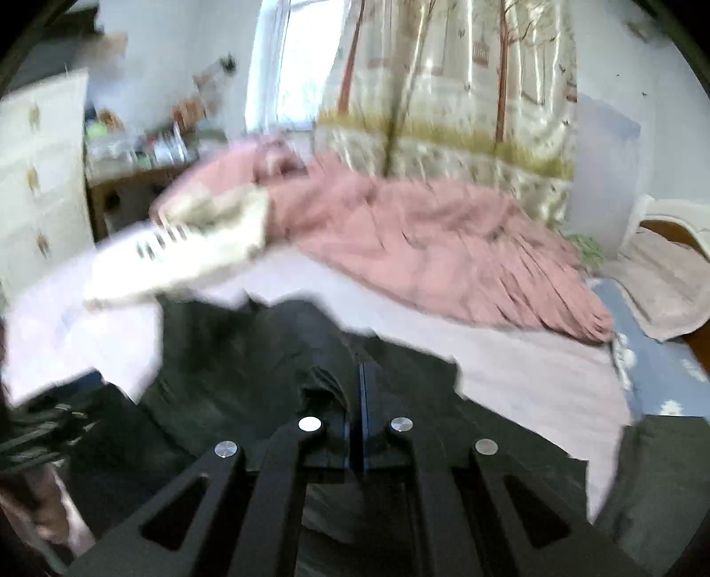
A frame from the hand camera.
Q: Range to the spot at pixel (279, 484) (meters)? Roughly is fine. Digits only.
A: 0.06
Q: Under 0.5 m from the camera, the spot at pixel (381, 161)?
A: no
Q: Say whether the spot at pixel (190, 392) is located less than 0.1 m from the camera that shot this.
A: no
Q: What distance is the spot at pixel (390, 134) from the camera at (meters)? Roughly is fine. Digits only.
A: 1.03
